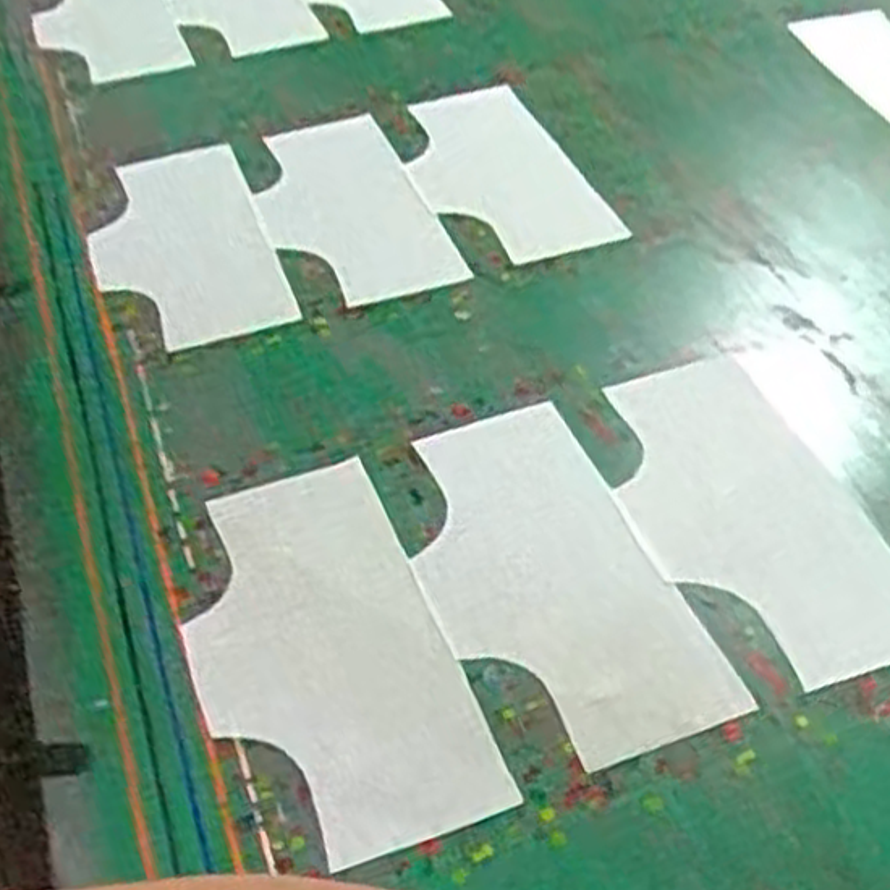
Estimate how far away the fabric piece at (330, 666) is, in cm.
73.0
